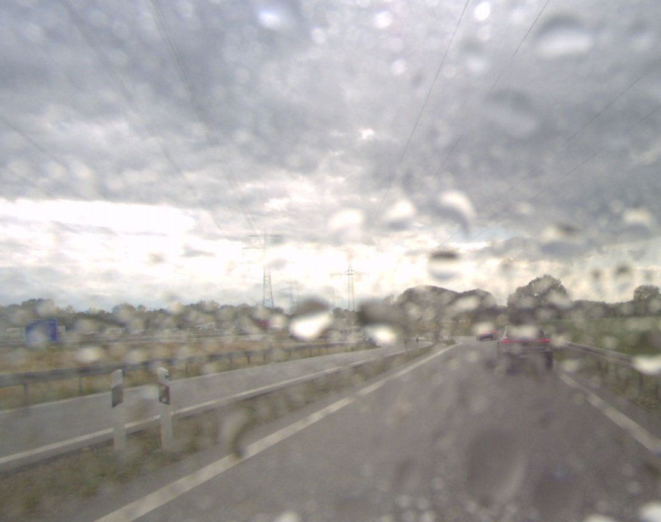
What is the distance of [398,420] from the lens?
9317 mm

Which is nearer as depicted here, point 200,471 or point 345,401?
point 200,471

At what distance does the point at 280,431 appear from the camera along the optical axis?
8.79 meters

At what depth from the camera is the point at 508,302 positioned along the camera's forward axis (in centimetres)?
1661

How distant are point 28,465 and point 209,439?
1894mm

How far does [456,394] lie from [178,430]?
6.23 meters

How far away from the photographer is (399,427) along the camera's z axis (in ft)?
27.9

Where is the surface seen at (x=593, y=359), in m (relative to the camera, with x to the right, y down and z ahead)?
(8.46, 3.09, 17.36)

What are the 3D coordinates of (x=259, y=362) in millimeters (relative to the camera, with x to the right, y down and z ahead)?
(-3563, 5649, 34433)

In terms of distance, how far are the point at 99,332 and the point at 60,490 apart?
7.36ft

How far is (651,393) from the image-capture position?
11036 mm

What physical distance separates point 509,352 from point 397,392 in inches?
197

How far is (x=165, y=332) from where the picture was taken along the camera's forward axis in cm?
776

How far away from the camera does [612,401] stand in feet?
32.6

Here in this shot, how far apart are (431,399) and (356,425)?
2964mm

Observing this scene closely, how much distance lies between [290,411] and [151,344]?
12.2 ft

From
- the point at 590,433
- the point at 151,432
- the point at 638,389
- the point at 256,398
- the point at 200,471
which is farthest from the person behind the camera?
the point at 256,398

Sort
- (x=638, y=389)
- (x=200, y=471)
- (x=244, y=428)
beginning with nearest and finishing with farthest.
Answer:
(x=200, y=471)
(x=244, y=428)
(x=638, y=389)

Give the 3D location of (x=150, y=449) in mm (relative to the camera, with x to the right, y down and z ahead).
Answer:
(-2166, 2406, 8168)

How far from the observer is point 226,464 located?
22.5ft

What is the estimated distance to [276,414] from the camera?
430 inches

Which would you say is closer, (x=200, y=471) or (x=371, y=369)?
(x=200, y=471)

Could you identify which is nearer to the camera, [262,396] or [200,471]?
[200,471]
